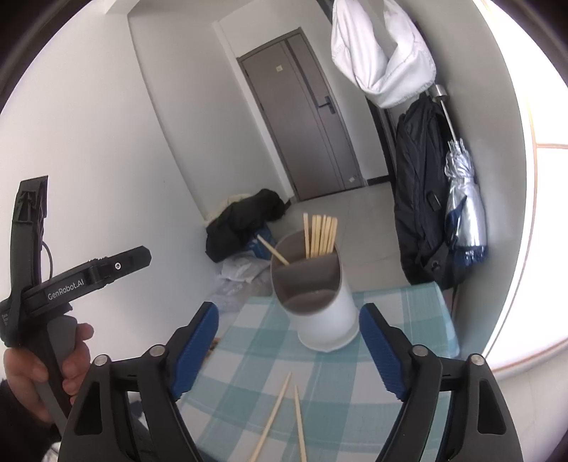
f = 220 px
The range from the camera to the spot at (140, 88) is 86.8 centimeters.
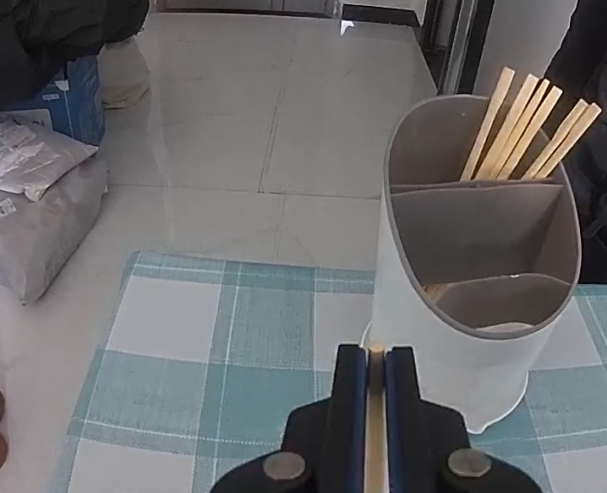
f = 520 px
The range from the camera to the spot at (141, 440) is 29.6 centimeters.
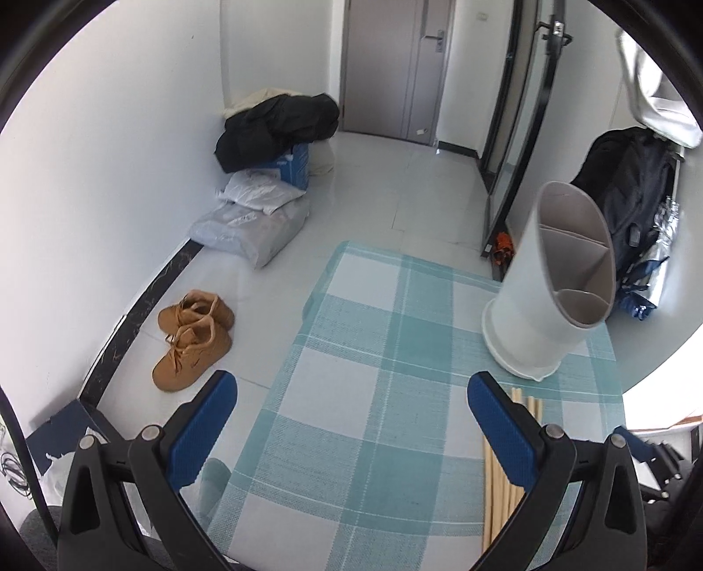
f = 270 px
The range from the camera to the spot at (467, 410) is 22.3 centimeters.
